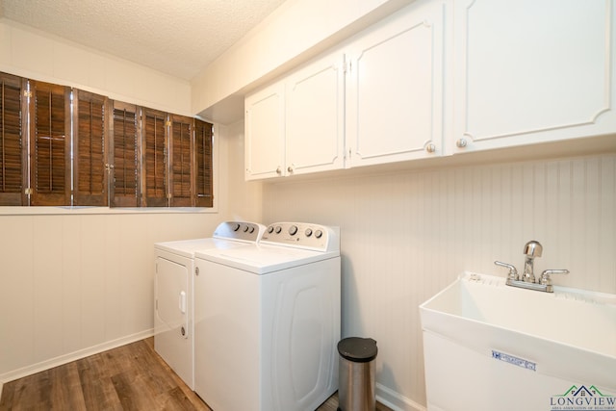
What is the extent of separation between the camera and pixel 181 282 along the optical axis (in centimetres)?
179

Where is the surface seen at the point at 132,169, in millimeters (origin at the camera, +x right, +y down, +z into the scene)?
(-1565, -317, 2344)

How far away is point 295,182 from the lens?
226cm

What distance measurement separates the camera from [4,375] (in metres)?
1.80

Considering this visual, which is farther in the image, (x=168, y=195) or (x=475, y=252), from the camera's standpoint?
(x=168, y=195)

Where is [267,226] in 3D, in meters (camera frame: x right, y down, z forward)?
(-0.36, 0.19, 2.32)

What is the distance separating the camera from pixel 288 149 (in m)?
1.79

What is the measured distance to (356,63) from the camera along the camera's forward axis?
1417mm

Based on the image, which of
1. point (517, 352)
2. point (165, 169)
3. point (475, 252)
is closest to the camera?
point (517, 352)

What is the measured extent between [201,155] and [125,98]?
2.60 feet

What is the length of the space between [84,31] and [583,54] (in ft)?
9.48

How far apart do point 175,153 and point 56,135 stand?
0.85m

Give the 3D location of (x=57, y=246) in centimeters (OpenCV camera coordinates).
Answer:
(-192, 32, 202)

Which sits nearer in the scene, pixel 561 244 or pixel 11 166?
pixel 561 244

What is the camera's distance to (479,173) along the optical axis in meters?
1.33

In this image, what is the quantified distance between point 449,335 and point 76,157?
2.69 meters

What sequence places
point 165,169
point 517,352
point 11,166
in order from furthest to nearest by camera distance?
1. point 165,169
2. point 11,166
3. point 517,352

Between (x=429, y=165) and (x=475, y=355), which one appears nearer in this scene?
(x=475, y=355)

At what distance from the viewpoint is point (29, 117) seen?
1.88 metres

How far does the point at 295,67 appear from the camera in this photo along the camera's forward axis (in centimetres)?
176

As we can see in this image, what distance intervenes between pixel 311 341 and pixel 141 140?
2244mm

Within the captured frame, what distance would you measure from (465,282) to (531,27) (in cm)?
106

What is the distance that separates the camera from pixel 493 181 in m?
1.29
